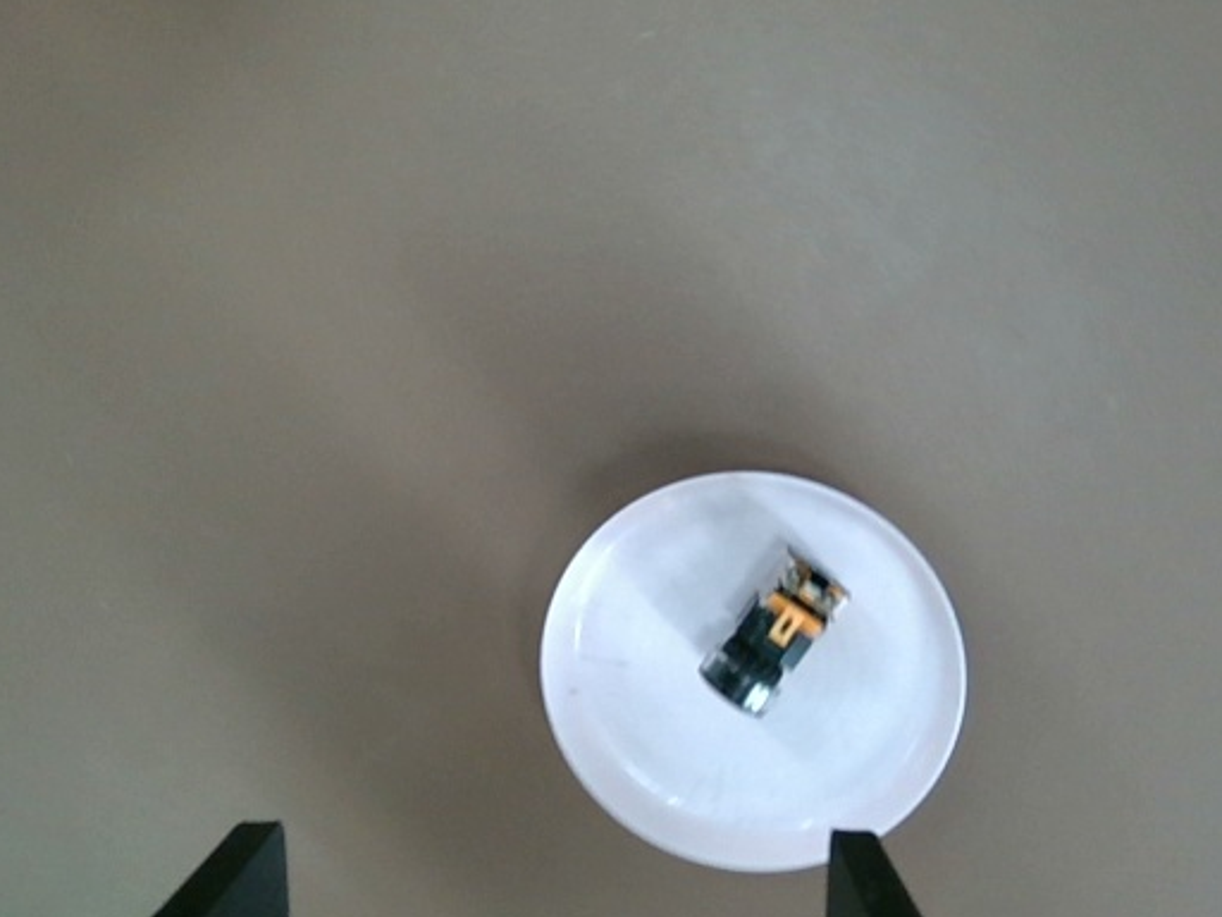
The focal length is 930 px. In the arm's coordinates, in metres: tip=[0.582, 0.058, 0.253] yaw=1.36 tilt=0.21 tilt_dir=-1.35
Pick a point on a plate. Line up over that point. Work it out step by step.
Plate: pixel (645, 715)
Spot straight below the gripper: (704, 534)
Gap right in the picture ≈ -0.027 m
Gap up in the picture ≈ -0.089 m
Picture right, in the arm's axes = (cos(yaw), sin(yaw)) = (cos(1.36), sin(1.36)) = (0.209, 0.978)
Picture up, in the arm's axes = (-sin(yaw), cos(yaw)) = (-0.978, 0.209)
Move = gap right × picture right + gap up × picture up = -0.027 × (0.209, 0.978) + (-0.089) × (-0.978, 0.209) = (0.081, -0.045) m
Target = tip + move = (0.582, 0.058) + (0.081, -0.045) = (0.663, 0.013) m
Distance to move = √(0.081² + (-0.045)²) = 0.093 m
Lined up before moving (within 0.02 m)? 0.093 ≥ 0.02, so no
